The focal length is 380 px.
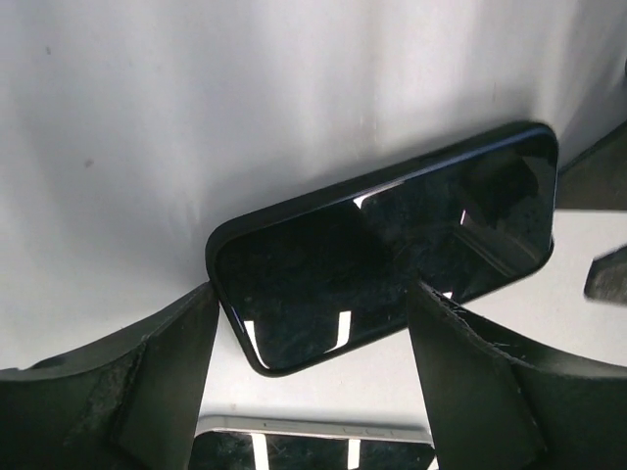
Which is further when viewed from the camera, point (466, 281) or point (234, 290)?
point (466, 281)

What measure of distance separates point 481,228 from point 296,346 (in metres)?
0.092

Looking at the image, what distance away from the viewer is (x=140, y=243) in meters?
0.137

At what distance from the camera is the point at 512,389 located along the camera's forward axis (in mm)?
69

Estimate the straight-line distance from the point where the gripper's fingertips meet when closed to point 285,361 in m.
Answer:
0.040

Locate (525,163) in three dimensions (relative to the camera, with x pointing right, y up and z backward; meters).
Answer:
(0.086, 0.028, -0.157)

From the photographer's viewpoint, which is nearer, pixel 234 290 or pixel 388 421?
pixel 234 290

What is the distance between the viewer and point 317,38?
0.127 meters

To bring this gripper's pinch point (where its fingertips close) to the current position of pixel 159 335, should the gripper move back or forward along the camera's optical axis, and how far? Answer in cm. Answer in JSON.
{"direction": "back", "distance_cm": 5.7}

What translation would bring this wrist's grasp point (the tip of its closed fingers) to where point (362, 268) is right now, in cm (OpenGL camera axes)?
(2.1, 0.3, -0.4)

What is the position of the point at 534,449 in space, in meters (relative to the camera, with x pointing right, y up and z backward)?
(0.039, -0.038, -0.067)

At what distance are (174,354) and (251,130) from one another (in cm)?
7.5

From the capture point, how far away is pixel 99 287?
0.454ft

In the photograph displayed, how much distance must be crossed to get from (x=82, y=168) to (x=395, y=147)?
0.359ft

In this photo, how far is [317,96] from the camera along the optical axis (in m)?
0.134

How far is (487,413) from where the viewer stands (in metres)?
0.080

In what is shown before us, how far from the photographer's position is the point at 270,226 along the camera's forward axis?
0.137 meters

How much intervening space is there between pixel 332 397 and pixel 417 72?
6.10 inches

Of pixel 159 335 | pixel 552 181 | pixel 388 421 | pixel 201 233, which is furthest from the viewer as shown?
pixel 388 421

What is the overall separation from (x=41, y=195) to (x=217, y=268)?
59mm

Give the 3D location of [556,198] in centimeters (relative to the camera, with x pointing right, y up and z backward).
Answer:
(11.2, 1.6, -17.7)

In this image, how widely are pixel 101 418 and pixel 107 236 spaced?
0.259 ft

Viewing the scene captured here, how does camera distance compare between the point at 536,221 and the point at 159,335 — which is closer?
the point at 159,335

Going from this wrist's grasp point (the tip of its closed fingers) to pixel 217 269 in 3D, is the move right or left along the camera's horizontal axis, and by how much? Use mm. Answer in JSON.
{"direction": "left", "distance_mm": 33}

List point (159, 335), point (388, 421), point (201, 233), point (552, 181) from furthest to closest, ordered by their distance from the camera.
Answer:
point (388, 421), point (552, 181), point (201, 233), point (159, 335)

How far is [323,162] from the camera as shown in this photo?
14.4cm

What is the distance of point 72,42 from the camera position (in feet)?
0.357
